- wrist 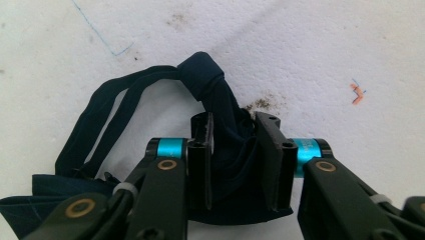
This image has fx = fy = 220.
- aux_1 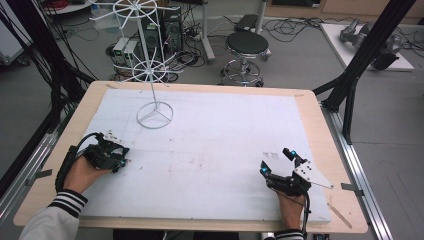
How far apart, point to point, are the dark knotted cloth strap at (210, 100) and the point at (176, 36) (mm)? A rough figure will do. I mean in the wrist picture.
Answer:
around 56mm
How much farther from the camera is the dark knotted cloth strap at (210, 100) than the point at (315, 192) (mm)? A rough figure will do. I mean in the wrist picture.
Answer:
around 32mm
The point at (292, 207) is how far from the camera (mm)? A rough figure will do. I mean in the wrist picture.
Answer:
around 98mm
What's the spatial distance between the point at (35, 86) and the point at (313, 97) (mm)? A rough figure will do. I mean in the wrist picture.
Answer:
around 162mm
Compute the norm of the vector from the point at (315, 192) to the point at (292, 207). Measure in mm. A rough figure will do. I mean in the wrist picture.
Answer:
around 40mm
